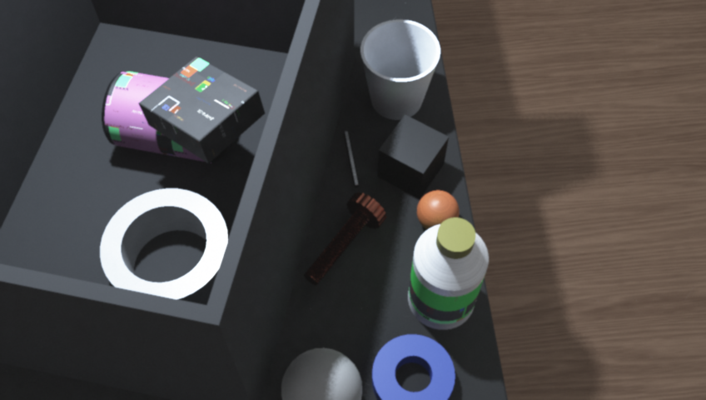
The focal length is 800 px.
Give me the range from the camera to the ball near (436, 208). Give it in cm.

73.6

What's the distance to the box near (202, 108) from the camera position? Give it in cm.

70.1

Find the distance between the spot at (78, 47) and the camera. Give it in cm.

85.7

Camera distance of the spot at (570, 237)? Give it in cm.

156.9

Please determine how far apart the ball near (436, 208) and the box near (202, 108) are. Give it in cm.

22.9

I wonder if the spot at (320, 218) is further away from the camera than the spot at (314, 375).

yes

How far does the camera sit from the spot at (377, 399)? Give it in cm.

68.6

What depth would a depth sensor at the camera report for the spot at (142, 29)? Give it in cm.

89.0

